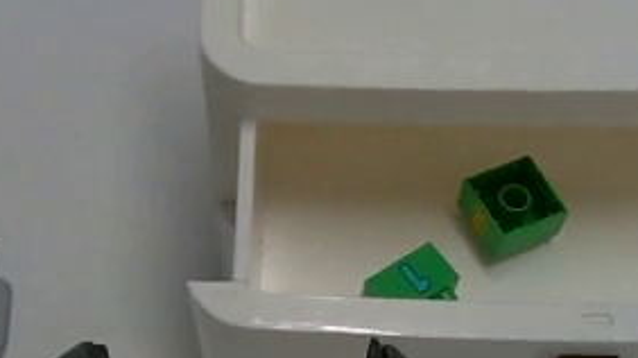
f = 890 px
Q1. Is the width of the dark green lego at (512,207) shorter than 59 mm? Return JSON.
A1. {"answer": true}

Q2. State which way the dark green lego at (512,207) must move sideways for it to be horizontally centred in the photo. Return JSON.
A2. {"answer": "left"}

